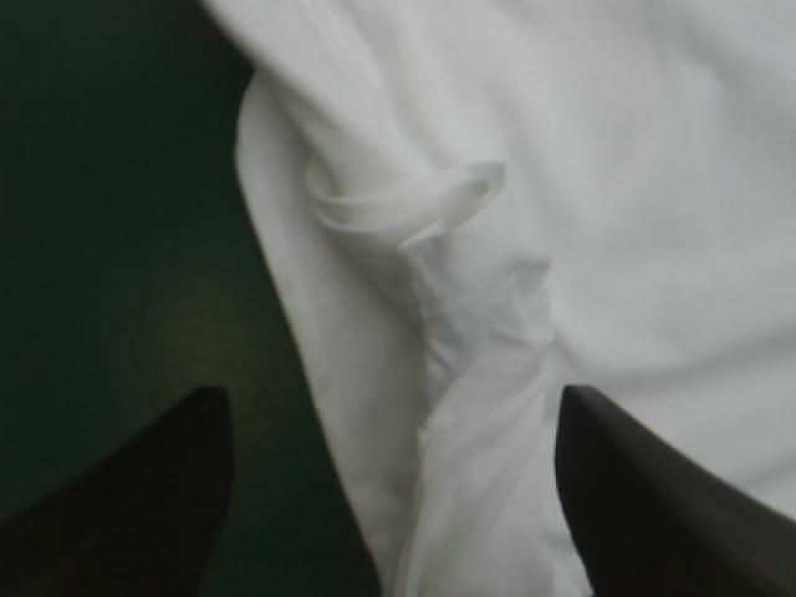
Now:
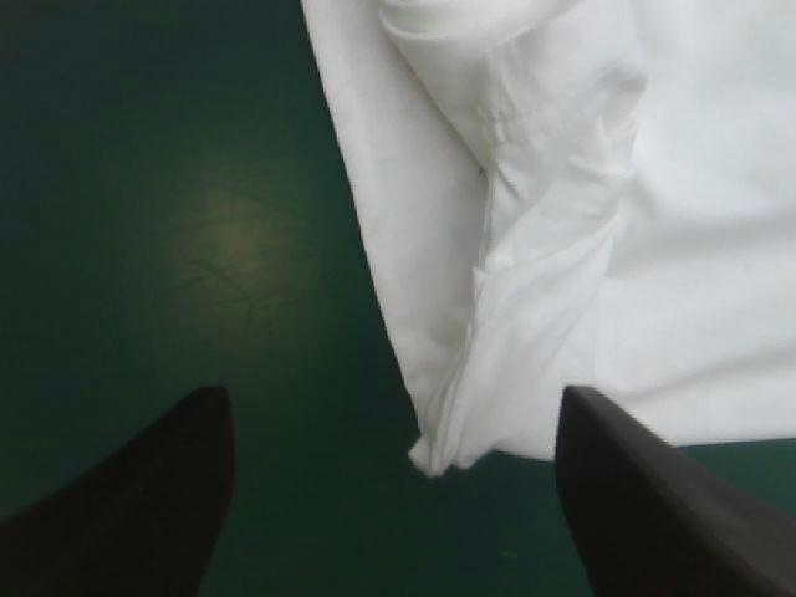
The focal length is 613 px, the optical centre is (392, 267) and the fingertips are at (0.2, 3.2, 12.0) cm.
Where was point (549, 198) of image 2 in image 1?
[478, 363]
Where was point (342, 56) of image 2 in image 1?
[282, 233]
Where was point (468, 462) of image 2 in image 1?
out of view
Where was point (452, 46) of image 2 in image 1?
[373, 238]
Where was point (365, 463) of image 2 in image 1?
out of view
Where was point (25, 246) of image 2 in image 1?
out of view
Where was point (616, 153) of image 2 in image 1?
[533, 321]
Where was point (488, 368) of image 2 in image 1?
[439, 525]
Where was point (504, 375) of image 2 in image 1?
[456, 532]
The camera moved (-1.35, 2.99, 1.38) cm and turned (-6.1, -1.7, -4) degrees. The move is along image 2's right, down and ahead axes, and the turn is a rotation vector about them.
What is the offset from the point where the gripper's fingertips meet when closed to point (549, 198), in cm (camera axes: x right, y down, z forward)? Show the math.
Same point in image 1: (478, 363)
Lens distortion: small
With the camera's turn undone = (478, 363) rotated by (6.1, 1.7, 4) degrees = (491, 304)
Parallax in y = 304 - 198 = 106 px
Pixels from centre = 304 - 267 = 37 px
Depth = (focal length × move down - pixels from centre × move ahead) / parallax = (613 × 2.99 - 37 × 1.38) / 106 = (1832.87 - 51.06) / 106 = 1781.81 / 106 = 16.8 cm
Right of the camera = (x - centre x) × depth / focal length = (549 - 392) × 16.8 / 613 = 4.3 cm
Down from the camera = (y - centre y) × depth / focal length = (198 - 267) × 16.8 / 613 = -1.9 cm
From the fingertips = (right, down, depth) - fingertips = (4.3, -1.9, 16.8) - (0.2, 3.2, 12.0) = (4.1, -5.1, 4.8) cm
Would the fingertips close on that exact spot? no
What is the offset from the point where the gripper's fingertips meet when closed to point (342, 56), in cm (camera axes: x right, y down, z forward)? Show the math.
Same point in image 1: (282, 233)
Lens distortion: small
With the camera's turn undone = (282, 233) rotated by (6.1, 1.7, 4) degrees = (304, 160)
Parallax in y = 160 - 56 = 104 px
Pixels from centre = 160 - 267 = -107 px
Depth = (focal length × move down - pixels from centre × move ahead) / parallax = (613 × 2.99 - (-107) × 1.38) / 104 = (1832.87 - (-147.66)) / 104 = 1980.53 / 104 = 19.0 cm
Right of the camera = (x - centre x) × depth / focal length = (342 - 392) × 19.0 / 613 = -1.5 cm
Down from the camera = (y - centre y) × depth / focal length = (56 - 267) × 19.0 / 613 = -6.5 cm
From the fingertips = (right, down, depth) - fingertips = (-1.5, -6.5, 19.0) - (0.2, 3.2, 12.0) = (-1.7, -9.7, 7.0) cm
Would the fingertips close on that exact spot? no
